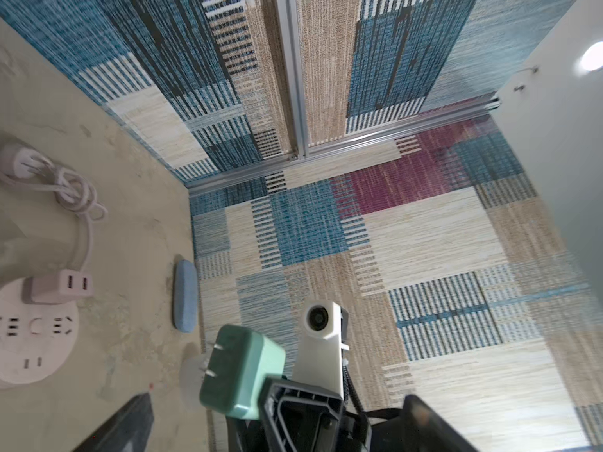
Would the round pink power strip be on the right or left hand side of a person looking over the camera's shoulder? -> left
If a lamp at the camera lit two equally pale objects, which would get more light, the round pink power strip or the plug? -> the plug
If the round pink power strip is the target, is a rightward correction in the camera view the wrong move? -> yes
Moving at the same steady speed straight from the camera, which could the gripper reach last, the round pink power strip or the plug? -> the round pink power strip
